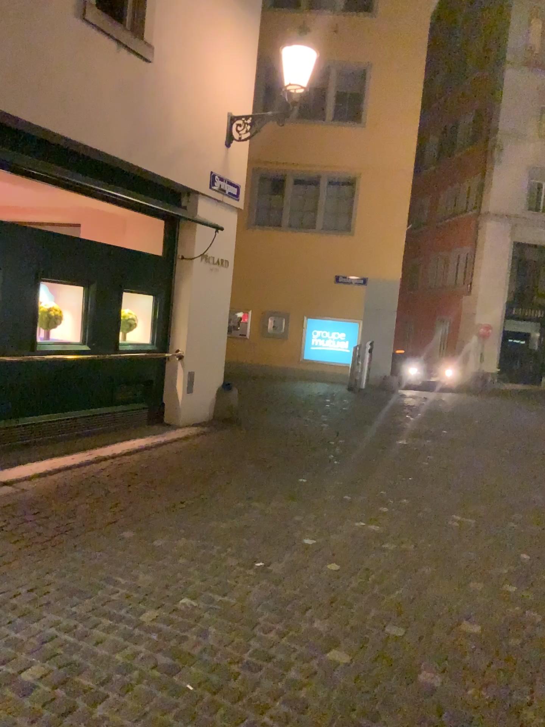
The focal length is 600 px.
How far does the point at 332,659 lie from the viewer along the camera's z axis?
274cm

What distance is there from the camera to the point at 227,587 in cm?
335

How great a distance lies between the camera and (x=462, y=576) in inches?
149

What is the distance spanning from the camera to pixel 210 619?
9.81 feet

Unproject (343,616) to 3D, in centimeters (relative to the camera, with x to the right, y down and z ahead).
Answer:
(37, 135, 313)

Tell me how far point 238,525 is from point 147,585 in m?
1.15

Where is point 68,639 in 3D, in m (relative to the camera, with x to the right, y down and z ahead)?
(-0.93, 1.29, 2.75)

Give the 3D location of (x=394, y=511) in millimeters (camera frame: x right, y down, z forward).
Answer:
(989, 1250, 4848)

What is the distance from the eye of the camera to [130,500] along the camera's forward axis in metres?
4.83

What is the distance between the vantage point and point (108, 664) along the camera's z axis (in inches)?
101

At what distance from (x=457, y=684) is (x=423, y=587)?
918 mm

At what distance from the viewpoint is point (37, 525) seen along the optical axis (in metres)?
4.13

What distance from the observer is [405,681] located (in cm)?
263

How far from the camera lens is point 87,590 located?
322 cm
